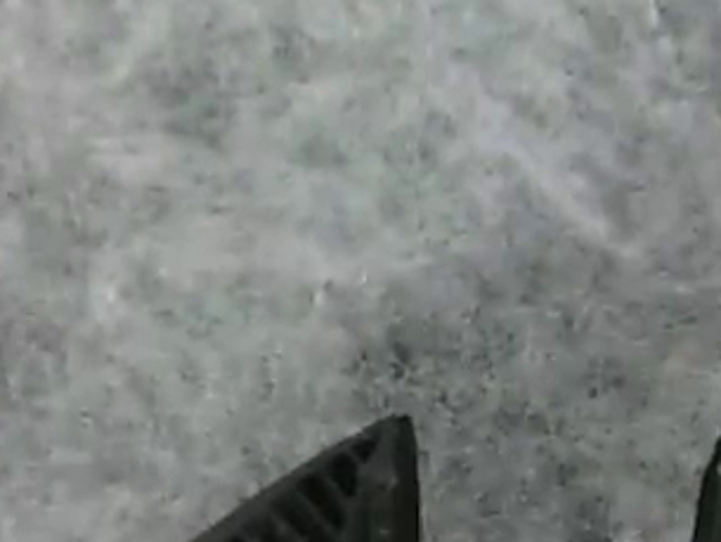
From this vantage point, how far off is the point at x=50, y=173? Reply in plain English.
Answer: The depth of the point at x=50, y=173 is 0.136 m.
Find the depth of the point at x=190, y=337. Reply in plain English.
Answer: Seen from the camera, the point at x=190, y=337 lies at a depth of 0.135 m.
The point at x=403, y=100 is how far from the camera? Reply in plain English.
Answer: In camera coordinates, the point at x=403, y=100 has a depth of 0.138 m.
Report the depth value at the point at x=488, y=271. Reply in plain English.
Answer: The point at x=488, y=271 lies at roughly 0.137 m from the camera.
What's the depth to the point at x=327, y=190? Reply in plain English.
Answer: As far as I can tell, the point at x=327, y=190 is 0.137 m from the camera.
What's the depth of the point at x=481, y=121 in this frame? Reply in plain English.
Answer: The camera sees the point at x=481, y=121 at a depth of 0.138 m.
camera to the point at x=674, y=344 distance pls
Reply in plain English.
Answer: The distance from the camera to the point at x=674, y=344 comes out to 0.137 m.
